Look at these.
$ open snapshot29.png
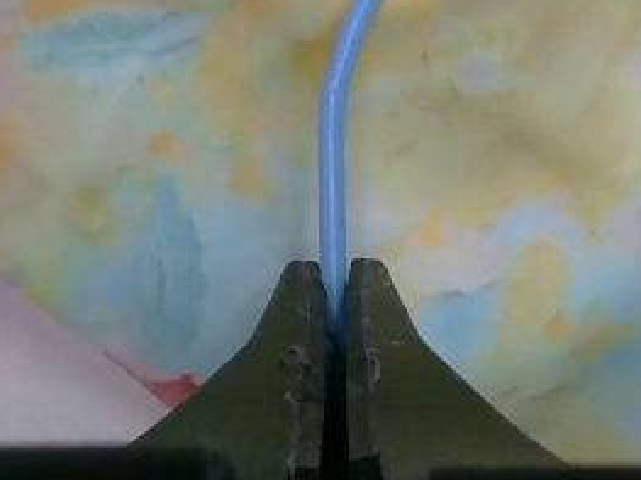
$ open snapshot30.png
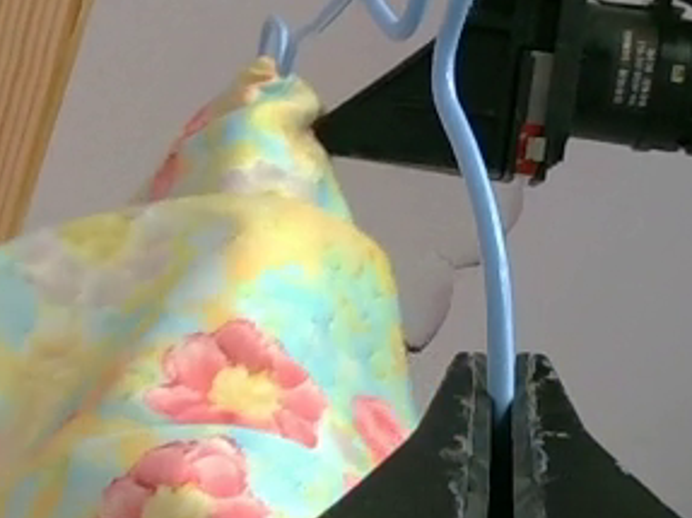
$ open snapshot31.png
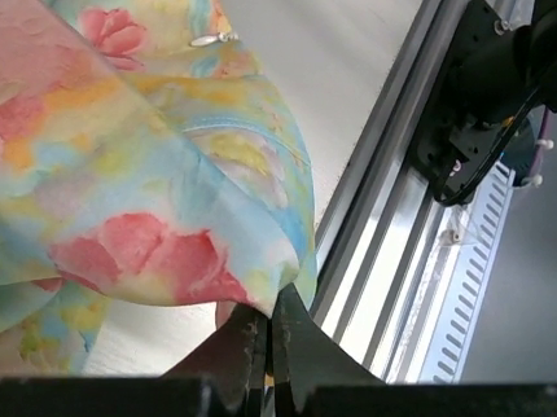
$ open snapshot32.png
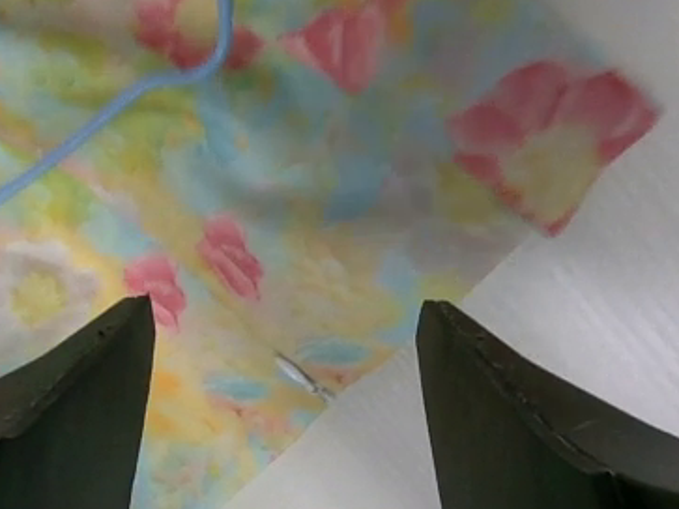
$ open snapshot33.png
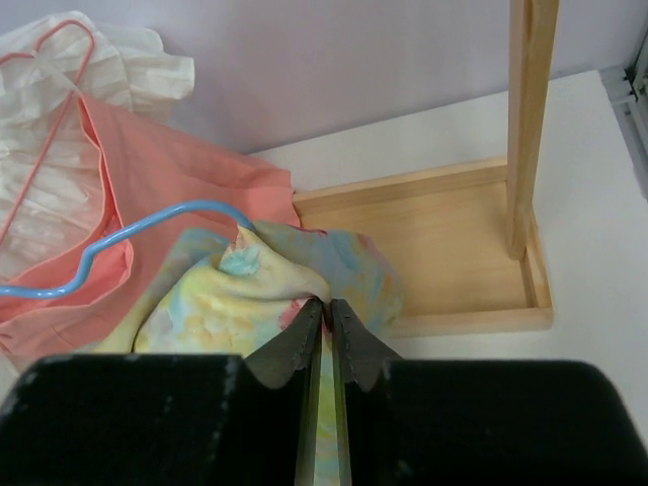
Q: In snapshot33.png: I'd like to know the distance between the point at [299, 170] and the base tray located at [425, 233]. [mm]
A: 279 millimeters
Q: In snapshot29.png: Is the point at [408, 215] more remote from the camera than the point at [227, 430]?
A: yes
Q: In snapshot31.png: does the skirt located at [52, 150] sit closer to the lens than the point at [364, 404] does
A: no
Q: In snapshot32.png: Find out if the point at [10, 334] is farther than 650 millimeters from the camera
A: no
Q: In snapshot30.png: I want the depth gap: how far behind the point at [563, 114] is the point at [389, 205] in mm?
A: 420 millimeters
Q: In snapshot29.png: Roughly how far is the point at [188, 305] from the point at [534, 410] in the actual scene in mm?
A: 61 millimeters
